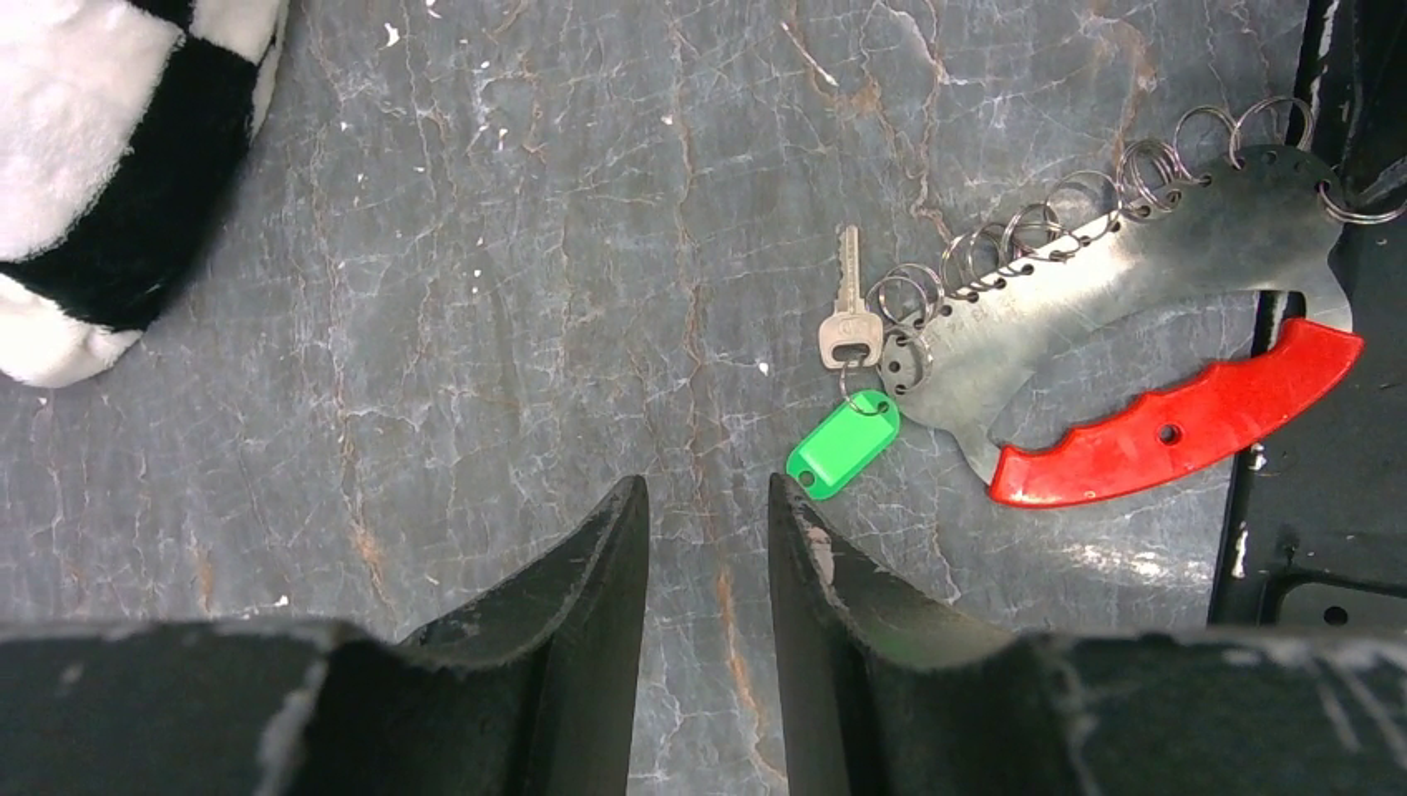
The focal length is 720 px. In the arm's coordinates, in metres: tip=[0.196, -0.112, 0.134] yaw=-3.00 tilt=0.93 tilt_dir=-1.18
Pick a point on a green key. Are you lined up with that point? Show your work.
Green key: pixel (843, 445)
Where the gripper would land, going straight down: (809, 452)
Gap right in the image ~ 0.012 m
Gap up in the image ~ 0.002 m
Image right, in the arm's axes = (cos(yaw), sin(yaw)) = (cos(-3.00), sin(-3.00)) = (-0.990, -0.141)
Image up, in the arm's axes = (-sin(yaw), cos(yaw)) = (0.141, -0.990)
Move = gap right * image right + gap up * image up = 0.012 * (-0.990, -0.141) + 0.002 * (0.141, -0.990) = (-0.012, -0.004) m
Goal = tip + move = (0.196, -0.112) + (-0.012, -0.004) = (0.184, -0.116) m
Length of the move = sqrt((-0.012)**2 + (-0.004)**2) = 0.013 m
Lined up (within 0.02 m)? 0.013 < 0.02, so yes
